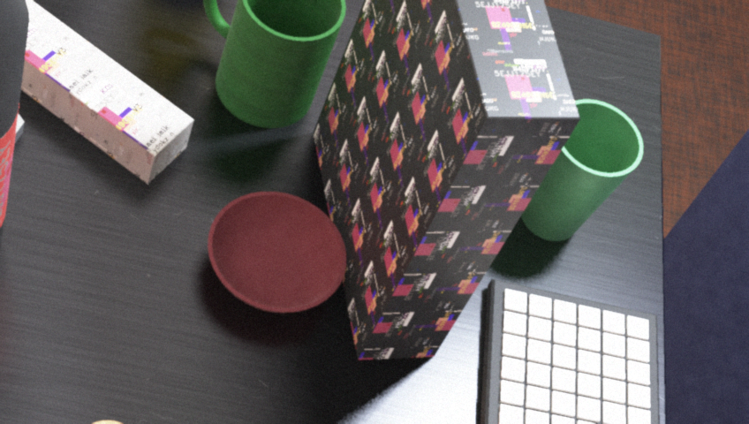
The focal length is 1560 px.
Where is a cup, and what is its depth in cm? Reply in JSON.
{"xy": [580, 185], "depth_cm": 111.6}
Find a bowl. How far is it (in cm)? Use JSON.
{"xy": [276, 252], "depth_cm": 111.4}
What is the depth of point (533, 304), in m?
1.131
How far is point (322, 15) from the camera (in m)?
1.159
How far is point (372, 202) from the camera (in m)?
1.051
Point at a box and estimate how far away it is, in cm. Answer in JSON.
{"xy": [435, 155], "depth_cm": 93.5}
